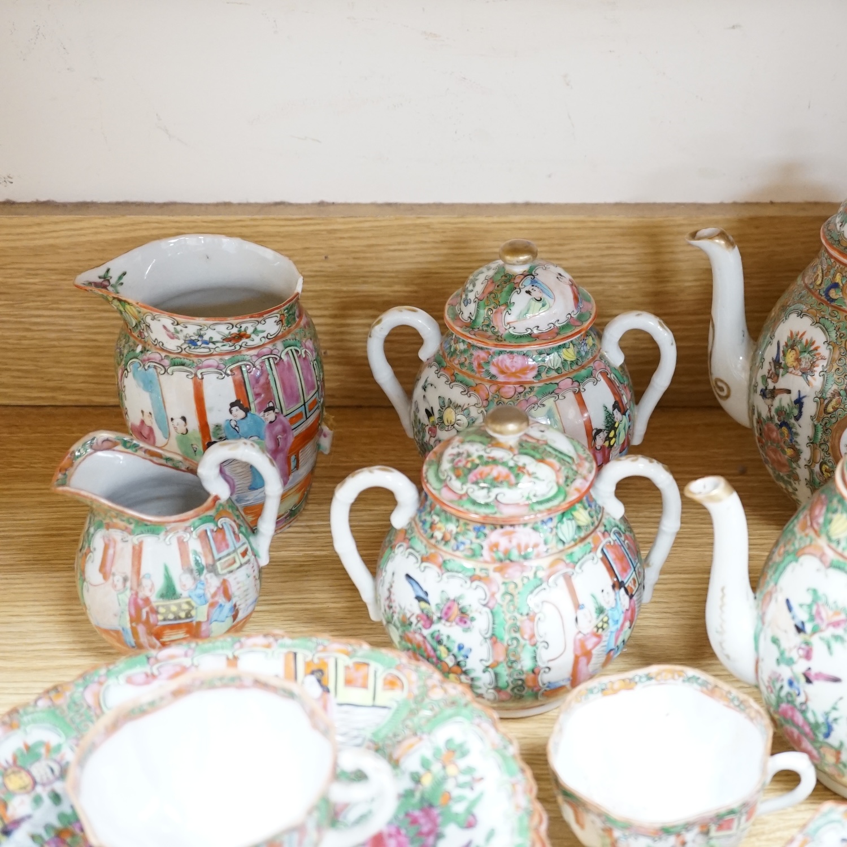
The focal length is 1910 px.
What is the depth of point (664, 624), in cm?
106.1
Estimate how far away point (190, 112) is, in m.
1.163
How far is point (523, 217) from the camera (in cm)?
117.2
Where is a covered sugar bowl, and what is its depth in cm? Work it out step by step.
Pixel: (508, 559)
Opposite edges: (335, 548), (661, 567)
Size in pixels = sqrt((661 - 335)^2 + (567 - 548)^2) = 327 px
Actual size ≈ 16.2 cm
Distance from the camera = focal length * actual size / size in pixels = 1910 * 16.2 / 327 = 94.6 cm
